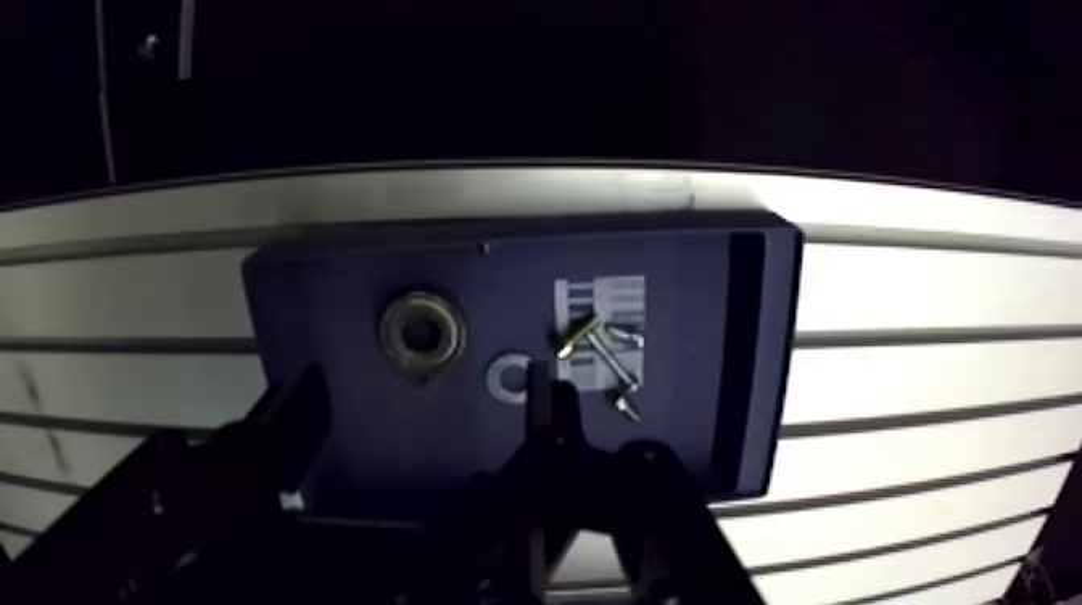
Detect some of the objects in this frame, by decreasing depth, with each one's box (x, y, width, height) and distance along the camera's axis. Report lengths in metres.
1. metal bolt: [584, 331, 57, 63], 0.254 m
2. dark blue tray: [245, 212, 557, 306], 0.246 m

